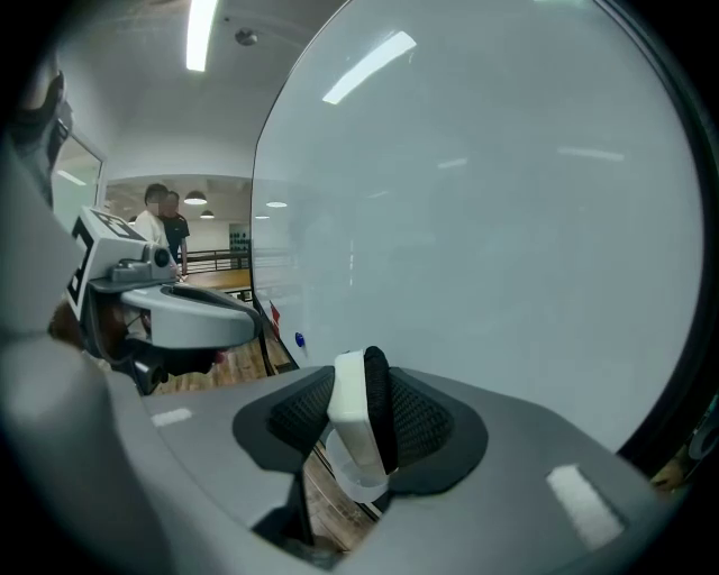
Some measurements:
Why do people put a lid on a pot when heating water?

A lid keeps the heat in, so the water boils sooner.

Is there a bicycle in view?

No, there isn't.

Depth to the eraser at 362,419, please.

That's 8.5 centimetres.

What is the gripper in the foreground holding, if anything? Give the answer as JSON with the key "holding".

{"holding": "a white and black block-shaped eraser"}

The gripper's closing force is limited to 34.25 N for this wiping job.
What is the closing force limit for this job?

34.25 N

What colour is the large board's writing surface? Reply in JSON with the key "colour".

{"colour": "white"}

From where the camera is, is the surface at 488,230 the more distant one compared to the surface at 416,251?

No.

